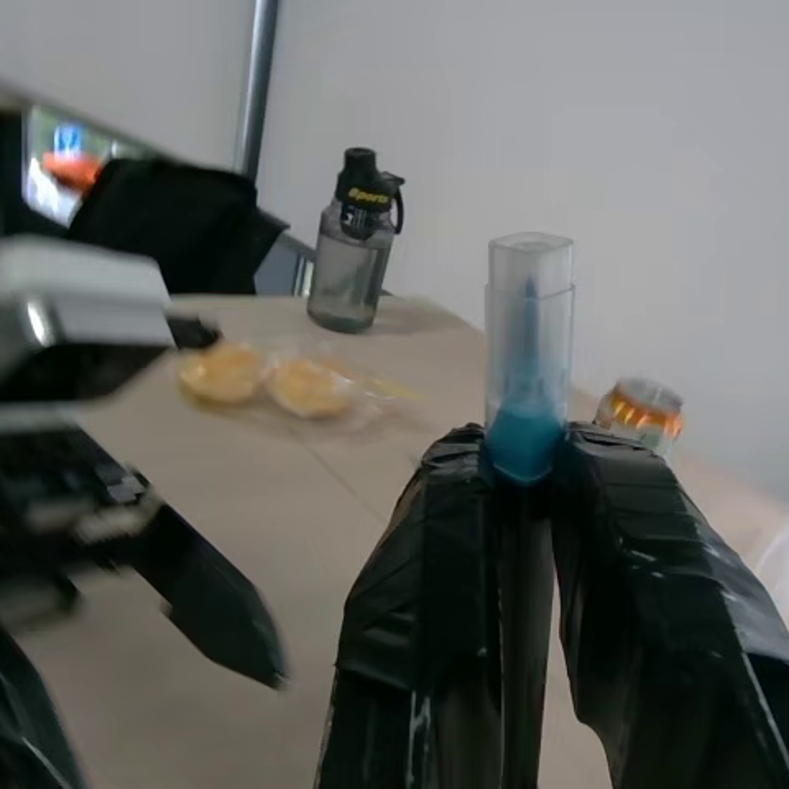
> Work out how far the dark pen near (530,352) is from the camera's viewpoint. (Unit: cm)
8.3 centimetres.
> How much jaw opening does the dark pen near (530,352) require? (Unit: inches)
0.4 inches.
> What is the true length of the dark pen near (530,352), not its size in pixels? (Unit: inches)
1.3 inches.
